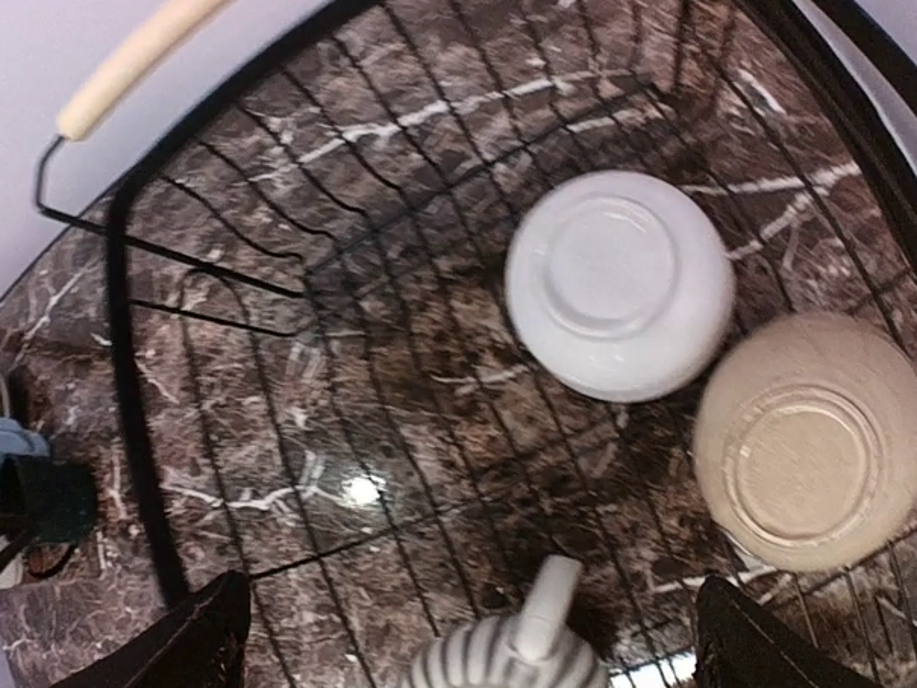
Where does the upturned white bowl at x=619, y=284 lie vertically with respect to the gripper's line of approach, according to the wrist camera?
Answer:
up: 25 mm
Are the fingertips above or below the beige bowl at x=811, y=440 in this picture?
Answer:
below
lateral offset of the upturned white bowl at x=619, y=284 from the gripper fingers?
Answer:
right: 58 mm
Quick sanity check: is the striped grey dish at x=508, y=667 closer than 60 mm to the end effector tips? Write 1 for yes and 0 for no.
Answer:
0
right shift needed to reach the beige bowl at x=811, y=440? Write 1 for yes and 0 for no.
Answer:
1
